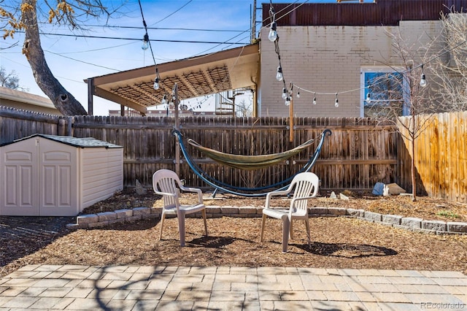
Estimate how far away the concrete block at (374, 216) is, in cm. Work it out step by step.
Opposite edges: (364, 215), (381, 218)
Physical size: about 24.4 cm
Size in pixels = sqrt((381 - 364)^2 + (218 - 215)^2) = 17 px
Focal length: about 350 px
Depth = focal length * physical size / size in pixels = 350 * 24.4 / 17 = 502.4 cm
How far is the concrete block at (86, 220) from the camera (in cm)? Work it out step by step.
Opposite edges: (76, 220), (98, 217)
Physical size: about 27.1 cm
Size in pixels = sqrt((98 - 76)^2 + (220 - 217)^2) = 22 px
Depth = focal length * physical size / size in pixels = 350 * 27.1 / 22 = 431.1 cm
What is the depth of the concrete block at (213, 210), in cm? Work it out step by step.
Opposite edges: (205, 210), (221, 210)
Physical size: about 22.1 cm
Size in pixels = 221 - 205 = 16 px
Depth = focal length * physical size / size in pixels = 350 * 22.1 / 16 = 483.4 cm
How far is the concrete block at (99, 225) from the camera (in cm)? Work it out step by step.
Opposite edges: (87, 226), (108, 223)
Physical size: about 26.5 cm
Size in pixels = sqrt((108 - 87)^2 + (226 - 223)^2) = 21 px
Depth = focal length * physical size / size in pixels = 350 * 26.5 / 21 = 441.7 cm
